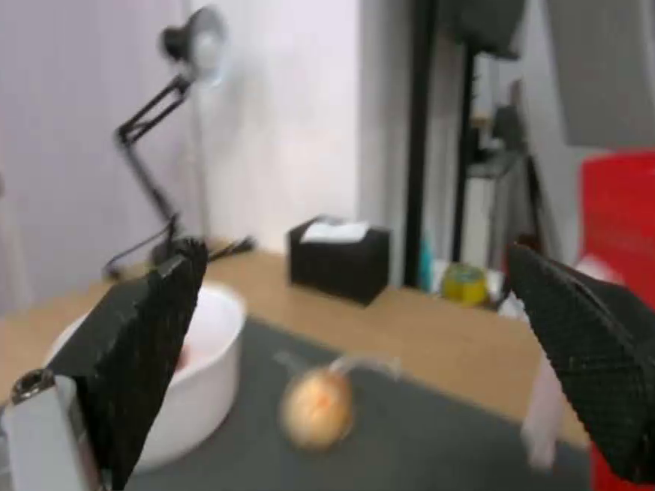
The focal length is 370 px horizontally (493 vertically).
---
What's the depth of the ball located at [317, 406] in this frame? roughly 0.436 m
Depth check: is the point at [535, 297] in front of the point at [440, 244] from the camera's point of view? yes
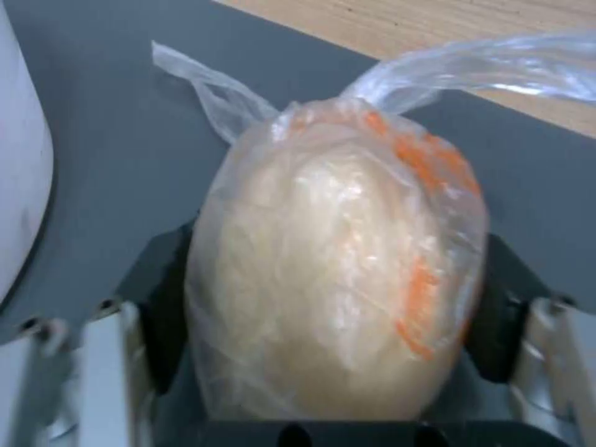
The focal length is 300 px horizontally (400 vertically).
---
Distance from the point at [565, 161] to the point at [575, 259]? roughly 0.051 m
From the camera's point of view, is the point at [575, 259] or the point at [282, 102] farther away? the point at [282, 102]
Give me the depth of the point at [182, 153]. roughly 0.152 m
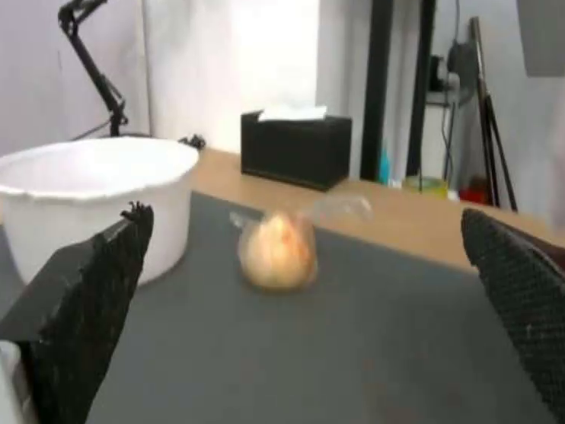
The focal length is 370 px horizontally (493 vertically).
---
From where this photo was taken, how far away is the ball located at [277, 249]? roughly 0.403 m
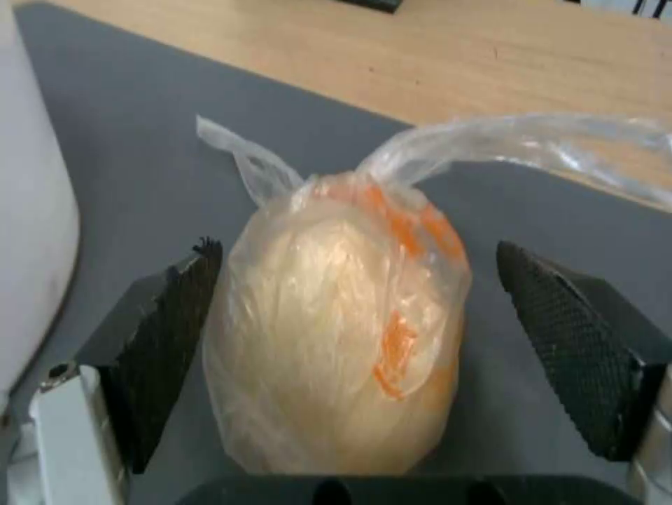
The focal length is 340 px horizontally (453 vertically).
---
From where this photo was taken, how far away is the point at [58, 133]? roughly 0.217 m
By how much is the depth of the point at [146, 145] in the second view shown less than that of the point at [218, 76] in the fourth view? 0.100 m
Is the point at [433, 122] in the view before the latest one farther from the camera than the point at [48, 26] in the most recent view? yes
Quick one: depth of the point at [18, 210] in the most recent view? roughly 0.127 m
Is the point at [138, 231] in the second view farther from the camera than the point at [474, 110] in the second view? no
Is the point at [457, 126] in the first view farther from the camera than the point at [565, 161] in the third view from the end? yes
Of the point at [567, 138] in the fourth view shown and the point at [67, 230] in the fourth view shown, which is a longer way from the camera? the point at [567, 138] in the fourth view shown
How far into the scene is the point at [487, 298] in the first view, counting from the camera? roughly 1.040 m
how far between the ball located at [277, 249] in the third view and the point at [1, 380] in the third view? roughly 0.342 m
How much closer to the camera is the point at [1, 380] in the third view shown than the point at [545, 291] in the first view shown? 0.039 m
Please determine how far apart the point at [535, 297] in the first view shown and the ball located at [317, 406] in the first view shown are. roughly 0.362 m
